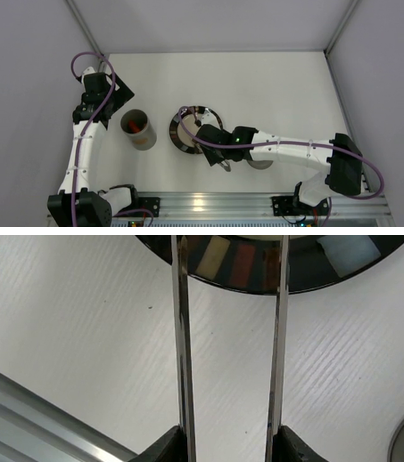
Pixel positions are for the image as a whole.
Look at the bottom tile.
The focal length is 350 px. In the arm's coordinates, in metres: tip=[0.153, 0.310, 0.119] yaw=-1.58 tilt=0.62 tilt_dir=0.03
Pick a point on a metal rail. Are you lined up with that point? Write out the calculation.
Metal rail: pixel (34, 425)
Spot straight below the gripper: (235, 373)
Error right in the picture ≈ -0.157 m
Error up in the picture ≈ -0.043 m
Picture right, in the arm's axes = (cos(yaw), sin(yaw)) = (cos(-1.58), sin(-1.58)) = (-0.009, -1.000)
Picture up, in the arm's axes = (-sin(yaw), cos(yaw)) = (1.000, -0.009)
Move = error right · picture right + error up · picture up = -0.157 · (-0.009, -1.000) + (-0.043) · (1.000, -0.009) = (-0.042, 0.157) m
Target = tip + move = (0.153, 0.310) + (-0.042, 0.157) = (0.111, 0.467) m
Length of the move = √((-0.042)² + 0.157²) = 0.163 m
Lined up (within 0.02 m)? 0.163 ≥ 0.02, so no
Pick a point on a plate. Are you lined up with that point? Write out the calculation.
Plate: pixel (345, 241)
Spot straight below the gripper: (235, 373)
Error right in the picture ≈ 0.065 m
Error up in the picture ≈ 0.088 m
Picture right, in the arm's axes = (cos(yaw), sin(yaw)) = (cos(-1.58), sin(-1.58)) = (-0.009, -1.000)
Picture up, in the arm's axes = (-sin(yaw), cos(yaw)) = (1.000, -0.009)
Move = error right · picture right + error up · picture up = 0.065 · (-0.009, -1.000) + 0.088 · (1.000, -0.009) = (0.087, -0.066) m
Target = tip + move = (0.153, 0.310) + (0.087, -0.066) = (0.240, 0.244) m
Length of the move = √(0.087² + (-0.066)²) = 0.109 m
Lined up (within 0.02 m)? 0.109 ≥ 0.02, so no
